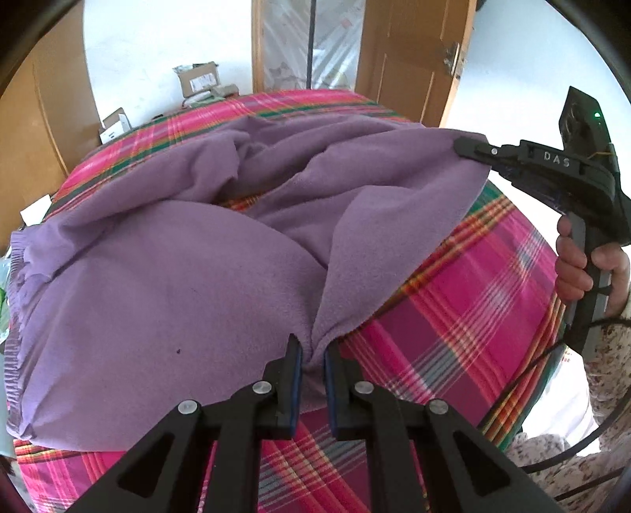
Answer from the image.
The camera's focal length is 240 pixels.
The Euclidean distance from the purple fleece garment at <166, 284> to the plaid bed cover at <465, 315> measures 0.227 meters.
Measured from the camera, the spot at pixel <419, 391> is 0.131 meters away.
Judging by eye, the plaid bed cover at <465, 315> is 0.162 meters from the camera.
The distance from the camera to the spot at pixel <425, 358> is 0.143 meters.
Looking through the camera, the spot at pixel <396, 354> is about 0.145 meters away.
The distance between the camera and the spot at pixel <304, 281> comes out to 0.141 meters.
